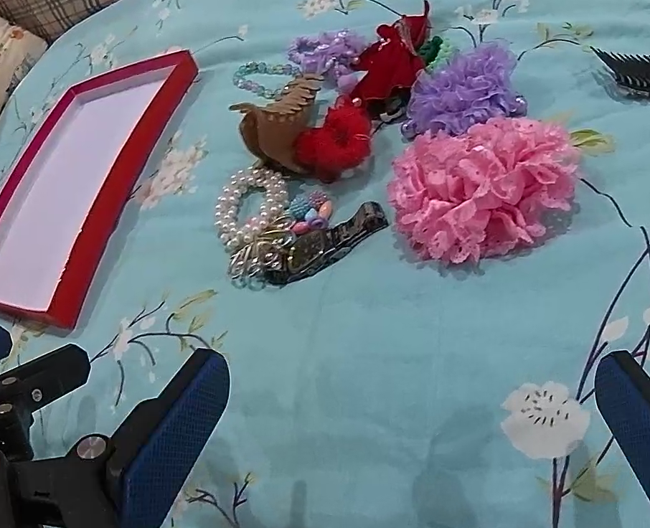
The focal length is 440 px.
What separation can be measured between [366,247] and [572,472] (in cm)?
15.5

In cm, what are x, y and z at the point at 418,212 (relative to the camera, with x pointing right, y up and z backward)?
(4.2, 2.3, -19.6)

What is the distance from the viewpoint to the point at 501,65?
0.227 m

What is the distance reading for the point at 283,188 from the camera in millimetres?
289

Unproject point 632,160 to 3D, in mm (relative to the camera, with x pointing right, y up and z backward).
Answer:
(159, 53, -187)

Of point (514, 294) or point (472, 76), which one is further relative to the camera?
point (472, 76)

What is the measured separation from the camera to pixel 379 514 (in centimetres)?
15.1

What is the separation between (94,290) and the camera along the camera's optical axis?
0.300m

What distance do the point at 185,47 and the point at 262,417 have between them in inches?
16.18

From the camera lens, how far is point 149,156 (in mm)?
363

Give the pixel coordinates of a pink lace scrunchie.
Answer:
[484, 182]

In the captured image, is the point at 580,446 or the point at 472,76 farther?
the point at 472,76

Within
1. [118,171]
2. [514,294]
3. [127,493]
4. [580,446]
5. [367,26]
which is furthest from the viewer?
[367,26]

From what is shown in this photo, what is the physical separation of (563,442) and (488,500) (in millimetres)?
34

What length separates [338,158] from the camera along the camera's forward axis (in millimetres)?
266

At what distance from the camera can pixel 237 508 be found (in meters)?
0.180

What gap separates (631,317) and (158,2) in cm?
61.3

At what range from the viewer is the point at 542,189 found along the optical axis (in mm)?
170
